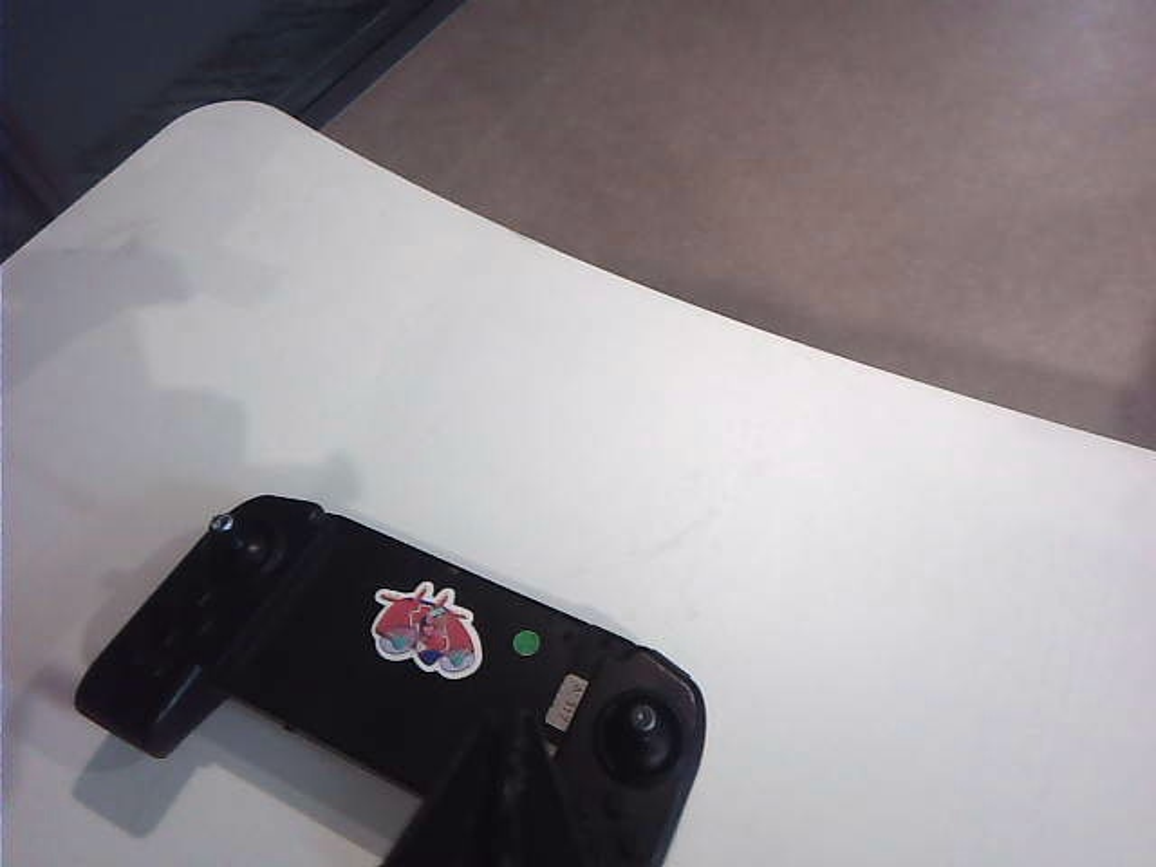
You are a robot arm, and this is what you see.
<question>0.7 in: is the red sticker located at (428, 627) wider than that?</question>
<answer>Yep</answer>
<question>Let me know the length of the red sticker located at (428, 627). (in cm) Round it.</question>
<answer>Around 4 cm, longest side.</answer>
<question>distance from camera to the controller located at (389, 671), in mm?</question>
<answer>305 mm or so.</answer>
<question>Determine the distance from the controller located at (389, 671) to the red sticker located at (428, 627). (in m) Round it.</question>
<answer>Somewhere around 0.02 m.</answer>
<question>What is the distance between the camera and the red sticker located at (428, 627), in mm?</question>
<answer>The camera is 314 mm from the red sticker located at (428, 627).</answer>
